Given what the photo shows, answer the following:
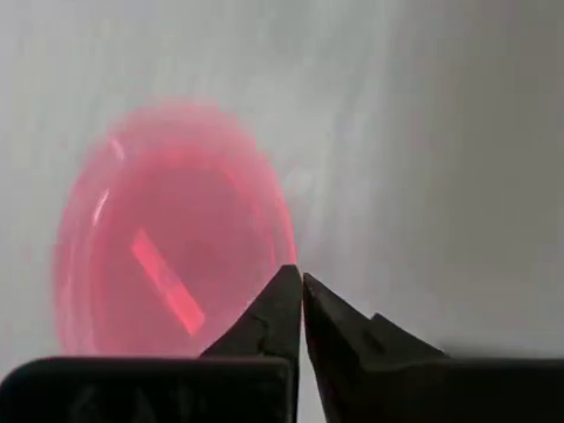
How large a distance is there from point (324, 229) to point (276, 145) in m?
0.06

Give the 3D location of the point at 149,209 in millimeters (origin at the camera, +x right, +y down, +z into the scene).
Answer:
(-75, -1, 211)

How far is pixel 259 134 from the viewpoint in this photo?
22.2cm

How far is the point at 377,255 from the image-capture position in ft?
0.74

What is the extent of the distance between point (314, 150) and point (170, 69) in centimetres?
9.7

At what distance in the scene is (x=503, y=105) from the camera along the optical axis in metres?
0.23

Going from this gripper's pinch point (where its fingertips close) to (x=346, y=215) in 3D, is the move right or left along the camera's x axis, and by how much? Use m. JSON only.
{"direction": "right", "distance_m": 0.034}

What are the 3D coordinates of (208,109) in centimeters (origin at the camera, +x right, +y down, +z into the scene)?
(-4.3, -6.0, 22.0)

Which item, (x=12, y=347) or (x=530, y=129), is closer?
(x=12, y=347)

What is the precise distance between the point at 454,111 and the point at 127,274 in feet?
0.70

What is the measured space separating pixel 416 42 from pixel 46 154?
229 millimetres

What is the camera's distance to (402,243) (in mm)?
228

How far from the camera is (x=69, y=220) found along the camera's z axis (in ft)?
0.69

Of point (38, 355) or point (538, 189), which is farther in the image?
point (538, 189)

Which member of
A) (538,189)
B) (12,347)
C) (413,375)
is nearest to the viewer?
(413,375)

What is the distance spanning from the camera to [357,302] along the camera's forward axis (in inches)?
8.85

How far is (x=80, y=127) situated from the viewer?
0.21 m

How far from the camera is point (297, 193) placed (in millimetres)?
223

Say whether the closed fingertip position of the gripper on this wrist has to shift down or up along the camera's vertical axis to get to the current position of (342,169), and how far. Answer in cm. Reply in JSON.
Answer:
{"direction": "up", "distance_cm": 4.4}

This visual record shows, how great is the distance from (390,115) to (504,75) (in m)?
0.07

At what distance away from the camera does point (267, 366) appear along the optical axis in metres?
0.04

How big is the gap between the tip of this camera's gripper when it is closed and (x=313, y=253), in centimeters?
11.5

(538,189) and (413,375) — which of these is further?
(538,189)

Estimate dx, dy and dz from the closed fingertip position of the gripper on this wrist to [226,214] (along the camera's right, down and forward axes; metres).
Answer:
(-0.035, -0.017, 0.106)

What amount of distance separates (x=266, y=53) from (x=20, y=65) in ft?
0.47

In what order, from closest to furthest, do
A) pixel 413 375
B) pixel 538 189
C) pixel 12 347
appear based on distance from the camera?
pixel 413 375 → pixel 12 347 → pixel 538 189

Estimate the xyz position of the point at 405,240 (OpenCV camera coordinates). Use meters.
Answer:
(0.072, 0.017, 0.229)
